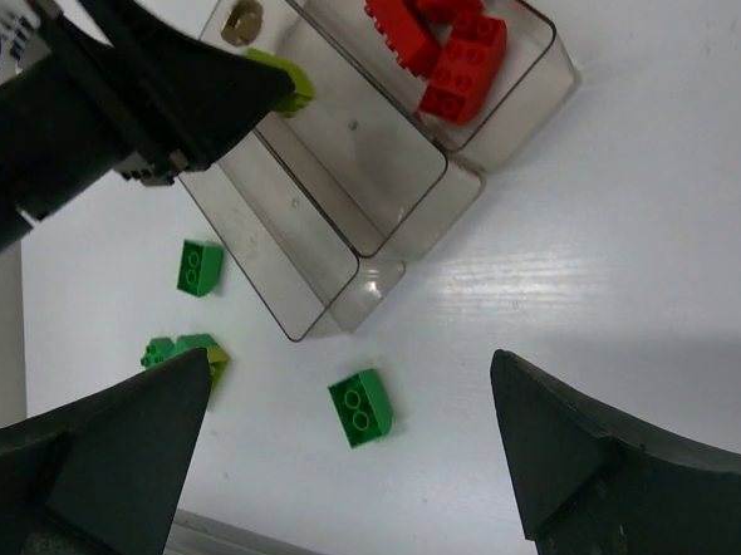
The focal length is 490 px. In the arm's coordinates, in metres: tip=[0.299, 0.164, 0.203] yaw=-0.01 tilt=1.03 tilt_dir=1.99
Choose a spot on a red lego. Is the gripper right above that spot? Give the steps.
Red lego: at (472, 55)
Going straight down, the gripper lands at: (532, 335)
Error right in the image ≈ -0.026 m
Error up in the image ≈ 0.168 m
Image right, in the arm's axes = (cos(yaw), sin(yaw)) = (cos(-0.01), sin(-0.01)) = (1.000, -0.010)
Image up, in the arm's axes = (-sin(yaw), cos(yaw)) = (0.010, 1.000)
Move = error right * image right + error up * image up = -0.026 * (1.000, -0.010) + 0.168 * (0.010, 1.000) = (-0.024, 0.168) m
Goal = tip + move = (0.299, 0.164) + (-0.024, 0.168) = (0.275, 0.332) m
Length of the move = sqrt((-0.024)^2 + 0.168^2) = 0.170 m
Lined up (within 0.02 m)? 0.170 >= 0.02, so no
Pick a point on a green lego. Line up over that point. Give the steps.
Green lego: at (358, 396)
Going straight down, the gripper lands at: (532, 335)
Error right in the image ≈ -0.115 m
Error up in the image ≈ -0.046 m
Image right, in the arm's axes = (cos(yaw), sin(yaw)) = (cos(-0.01), sin(-0.01)) = (1.000, -0.010)
Image up, in the arm's axes = (-sin(yaw), cos(yaw)) = (0.010, 1.000)
Move = error right * image right + error up * image up = -0.115 * (1.000, -0.010) + (-0.046) * (0.010, 1.000) = (-0.115, -0.045) m
Goal = tip + move = (0.299, 0.164) + (-0.115, -0.045) = (0.184, 0.119) m
Length of the move = sqrt((-0.115)^2 + (-0.045)^2) = 0.123 m
Lined up to begin with (within 0.02 m)? 0.123 >= 0.02, so no
